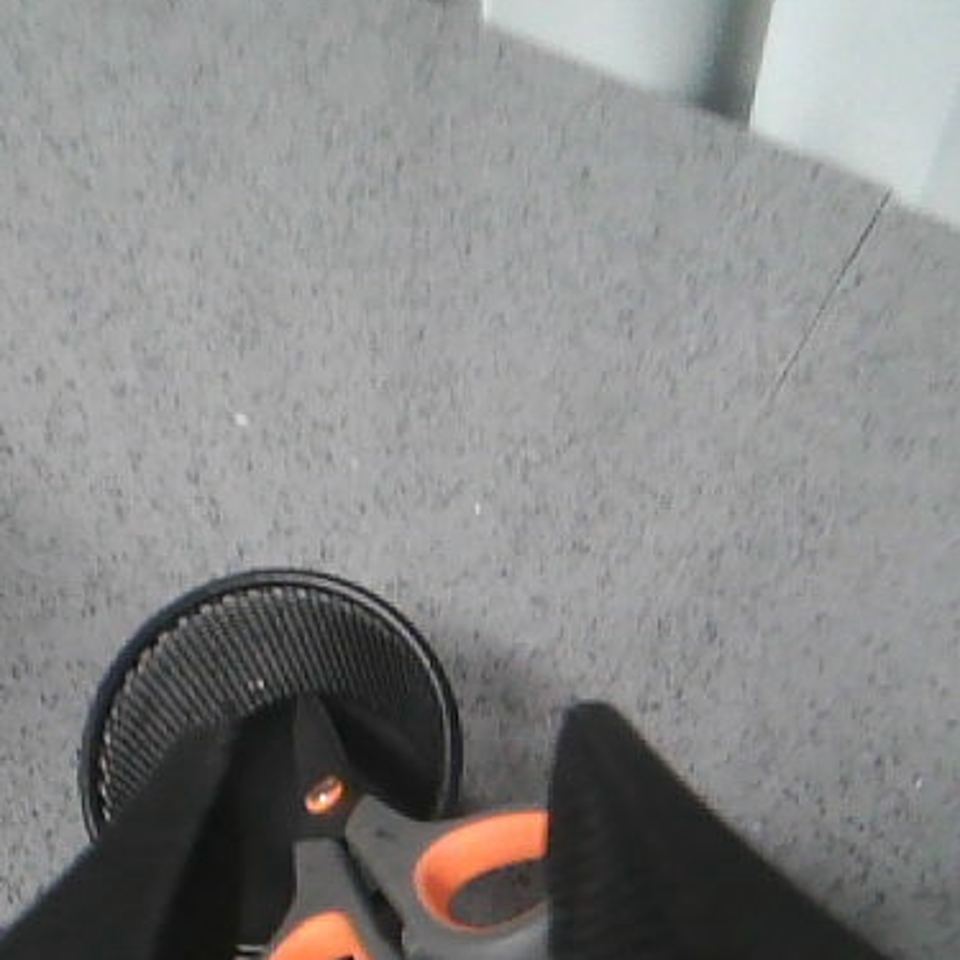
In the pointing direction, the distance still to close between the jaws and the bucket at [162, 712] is 6.9 inches.
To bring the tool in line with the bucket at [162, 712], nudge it left.
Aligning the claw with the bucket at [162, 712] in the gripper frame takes 2.3 inches to the left and 3.8 inches down.
